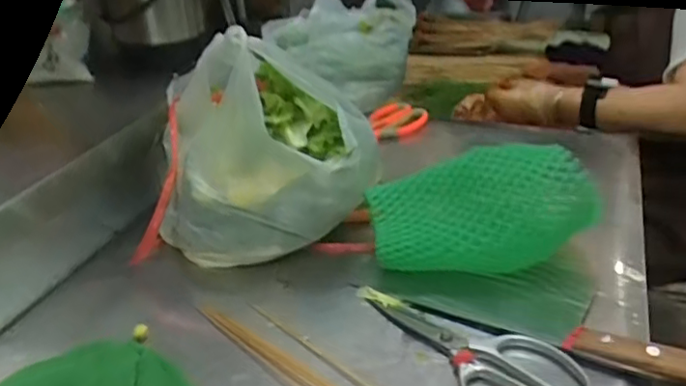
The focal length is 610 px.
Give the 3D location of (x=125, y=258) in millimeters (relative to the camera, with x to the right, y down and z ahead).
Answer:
(-259, 78, 723)

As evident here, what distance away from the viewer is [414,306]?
23.58 inches

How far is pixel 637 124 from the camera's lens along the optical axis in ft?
2.840

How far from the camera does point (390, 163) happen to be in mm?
1031

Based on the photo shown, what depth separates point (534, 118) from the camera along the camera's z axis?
111.4 centimetres

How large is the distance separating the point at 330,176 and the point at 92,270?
1.073 ft

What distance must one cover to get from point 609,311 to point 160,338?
43.5 cm

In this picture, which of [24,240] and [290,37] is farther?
[290,37]

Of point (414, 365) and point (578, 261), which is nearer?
point (414, 365)

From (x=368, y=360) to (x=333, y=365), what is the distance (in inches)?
1.30

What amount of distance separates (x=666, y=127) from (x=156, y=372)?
2.429 ft

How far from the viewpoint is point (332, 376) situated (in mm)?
532

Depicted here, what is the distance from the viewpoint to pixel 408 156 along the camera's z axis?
0.998 meters

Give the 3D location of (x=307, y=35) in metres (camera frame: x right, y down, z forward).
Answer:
(-0.062, -0.277, 1.067)

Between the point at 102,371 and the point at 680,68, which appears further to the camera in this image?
the point at 680,68

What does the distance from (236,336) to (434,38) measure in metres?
1.318

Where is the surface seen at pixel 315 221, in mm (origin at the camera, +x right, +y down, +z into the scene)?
(-30, 31, 663)

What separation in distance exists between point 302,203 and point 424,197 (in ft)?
0.422

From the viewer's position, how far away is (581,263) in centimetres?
64.9

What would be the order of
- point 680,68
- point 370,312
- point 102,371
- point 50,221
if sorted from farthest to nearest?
point 680,68 > point 50,221 > point 370,312 > point 102,371

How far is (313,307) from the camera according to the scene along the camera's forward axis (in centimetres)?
62.4

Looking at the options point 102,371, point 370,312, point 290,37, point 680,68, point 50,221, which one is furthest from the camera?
point 290,37

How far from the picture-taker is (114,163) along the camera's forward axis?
75.0cm
